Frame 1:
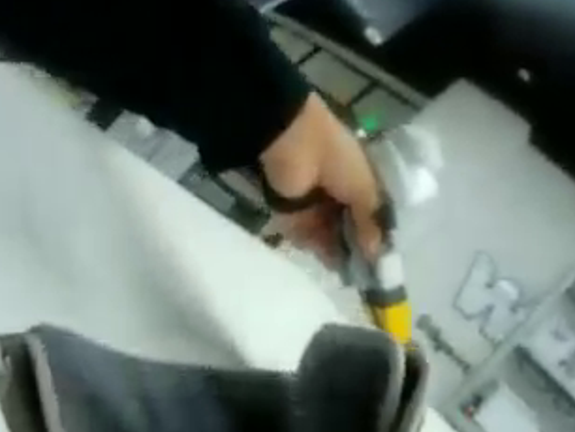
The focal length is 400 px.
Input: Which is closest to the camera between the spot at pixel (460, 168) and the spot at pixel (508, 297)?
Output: Looking at the spot at pixel (460, 168) and the spot at pixel (508, 297), what sits nearer the lens is the spot at pixel (508, 297).
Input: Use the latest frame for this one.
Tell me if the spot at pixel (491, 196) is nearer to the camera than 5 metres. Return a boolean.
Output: true
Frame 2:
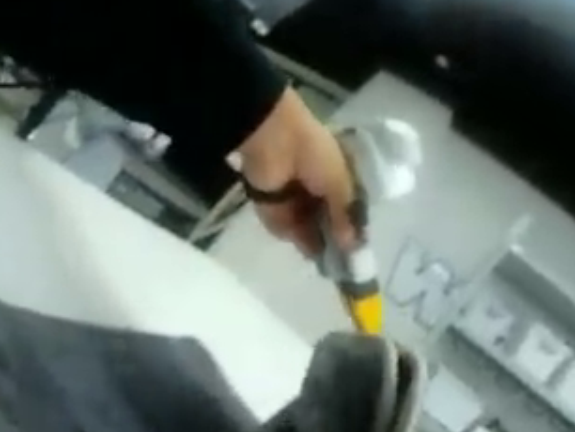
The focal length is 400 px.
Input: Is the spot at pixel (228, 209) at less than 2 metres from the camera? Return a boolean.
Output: false
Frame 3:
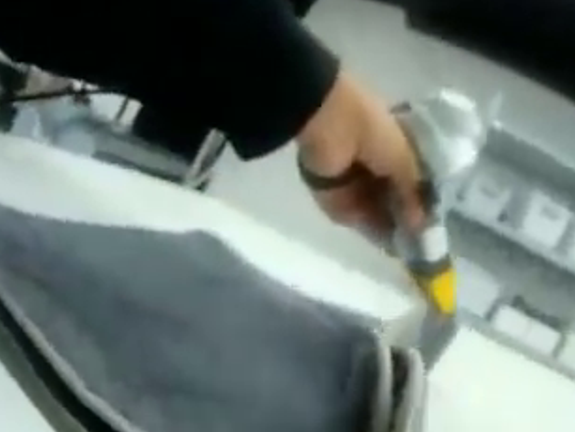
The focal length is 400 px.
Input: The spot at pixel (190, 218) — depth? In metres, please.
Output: In this image, the depth of the spot at pixel (190, 218) is roughly 0.69 metres.
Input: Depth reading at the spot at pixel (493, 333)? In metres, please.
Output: The distance from the camera to the spot at pixel (493, 333) comes out to 2.00 metres.
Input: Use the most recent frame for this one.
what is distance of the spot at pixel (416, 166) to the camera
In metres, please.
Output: The spot at pixel (416, 166) is at a depth of 0.31 metres.
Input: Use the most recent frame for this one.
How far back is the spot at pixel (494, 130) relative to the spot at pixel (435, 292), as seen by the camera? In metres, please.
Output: The depth of the spot at pixel (494, 130) exceeds that of the spot at pixel (435, 292) by 1.75 metres.
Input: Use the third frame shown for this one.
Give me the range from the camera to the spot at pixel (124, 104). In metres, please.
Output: The camera depth at the spot at pixel (124, 104) is 4.25 metres.
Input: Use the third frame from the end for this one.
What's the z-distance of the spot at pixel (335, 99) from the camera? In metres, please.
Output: Relative to the camera, the spot at pixel (335, 99) sits at a depth of 4.15 metres.
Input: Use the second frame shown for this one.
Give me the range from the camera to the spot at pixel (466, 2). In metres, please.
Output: The camera is separated from the spot at pixel (466, 2) by 2.24 metres.
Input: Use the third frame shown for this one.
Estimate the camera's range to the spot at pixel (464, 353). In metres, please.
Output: The camera sees the spot at pixel (464, 353) at a depth of 0.59 metres.
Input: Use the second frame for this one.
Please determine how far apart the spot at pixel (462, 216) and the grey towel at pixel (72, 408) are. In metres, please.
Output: The grey towel at pixel (72, 408) lies at a distance from the spot at pixel (462, 216) of about 2.90 metres.
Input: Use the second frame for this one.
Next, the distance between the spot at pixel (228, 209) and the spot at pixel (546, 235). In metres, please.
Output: distance from the spot at pixel (228, 209) to the spot at pixel (546, 235) is roughly 2.38 metres
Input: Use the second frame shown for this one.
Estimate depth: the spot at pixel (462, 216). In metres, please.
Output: By my estimate, the spot at pixel (462, 216) is 2.72 metres from the camera.
